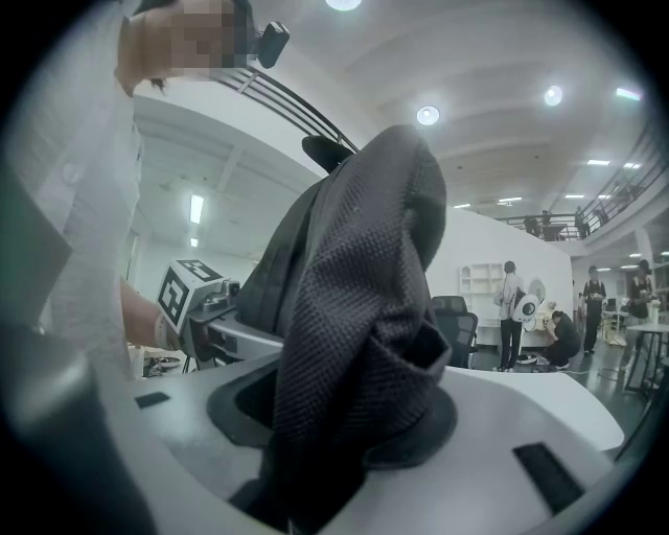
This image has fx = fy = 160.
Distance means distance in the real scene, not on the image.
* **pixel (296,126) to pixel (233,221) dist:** 7.5 feet
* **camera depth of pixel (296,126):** 4.5 feet
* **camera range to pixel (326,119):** 5.9 feet
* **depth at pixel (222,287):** 0.7 feet
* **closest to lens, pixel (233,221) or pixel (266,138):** pixel (266,138)
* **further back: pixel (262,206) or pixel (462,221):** pixel (462,221)
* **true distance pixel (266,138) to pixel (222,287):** 4.8 feet
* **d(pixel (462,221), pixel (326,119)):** 11.4 feet
